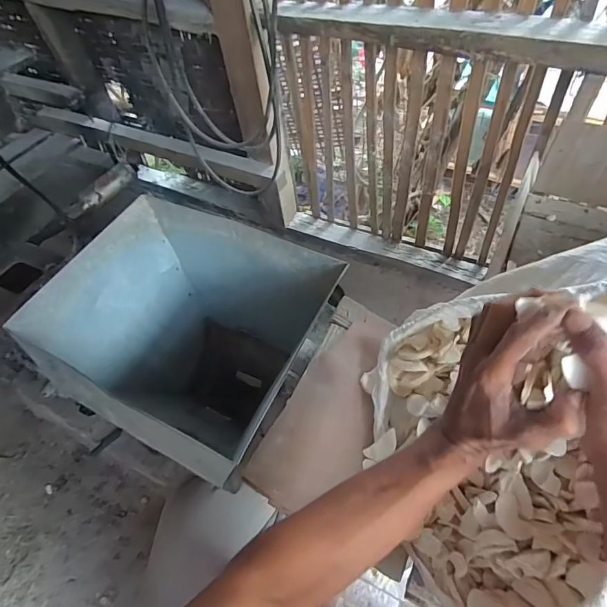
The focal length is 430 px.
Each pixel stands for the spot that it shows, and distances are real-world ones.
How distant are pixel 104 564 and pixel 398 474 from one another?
1.383 m

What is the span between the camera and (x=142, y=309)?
551 mm

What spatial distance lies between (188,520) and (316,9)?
1091mm

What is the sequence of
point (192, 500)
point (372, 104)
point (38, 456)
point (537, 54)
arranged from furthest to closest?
point (38, 456) → point (372, 104) → point (192, 500) → point (537, 54)

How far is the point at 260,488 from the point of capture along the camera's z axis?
507 millimetres

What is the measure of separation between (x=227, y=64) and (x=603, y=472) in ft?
3.548

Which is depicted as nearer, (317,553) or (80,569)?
(317,553)

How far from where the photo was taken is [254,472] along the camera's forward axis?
51.3cm

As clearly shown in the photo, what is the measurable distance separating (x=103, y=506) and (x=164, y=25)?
1.457 metres

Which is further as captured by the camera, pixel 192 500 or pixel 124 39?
pixel 124 39

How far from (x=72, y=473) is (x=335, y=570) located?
5.014ft

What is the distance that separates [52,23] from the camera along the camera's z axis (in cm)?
125.3

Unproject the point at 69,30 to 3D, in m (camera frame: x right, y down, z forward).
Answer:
(-0.686, -0.799, 1.277)

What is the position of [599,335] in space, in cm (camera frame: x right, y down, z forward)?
(21.0, 2.3, 30.2)

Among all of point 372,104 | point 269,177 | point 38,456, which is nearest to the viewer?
point 372,104

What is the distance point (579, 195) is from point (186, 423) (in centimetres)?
86.5

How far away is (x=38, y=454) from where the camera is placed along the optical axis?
1.631 meters

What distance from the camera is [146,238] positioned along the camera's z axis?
54.1 centimetres

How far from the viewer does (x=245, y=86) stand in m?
1.072

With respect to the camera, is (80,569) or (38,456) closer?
(80,569)

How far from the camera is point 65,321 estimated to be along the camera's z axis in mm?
480

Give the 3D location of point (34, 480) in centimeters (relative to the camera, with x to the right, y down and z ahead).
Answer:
(-98.6, 64.9, 159.6)

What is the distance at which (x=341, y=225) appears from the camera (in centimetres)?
141.0
